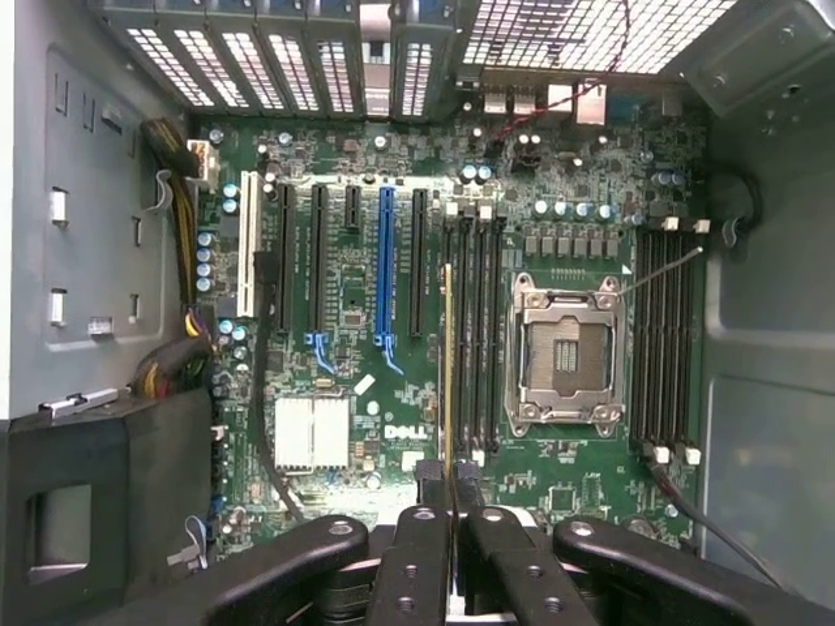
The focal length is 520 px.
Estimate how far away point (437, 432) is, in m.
0.322
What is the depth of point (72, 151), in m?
0.199
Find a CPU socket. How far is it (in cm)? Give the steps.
Location: (566, 335)
Opposite edges: (563, 422), (566, 291)
Apparent span = √((566 - 563)² + (422 - 291)²) = 131 px
True span ≈ 8.3 cm
Depth = focal length · true span / apparent span = 520 · 8.3 / 131 = 32.9 cm
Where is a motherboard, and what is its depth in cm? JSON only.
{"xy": [561, 371], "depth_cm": 32.4}
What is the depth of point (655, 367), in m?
0.326
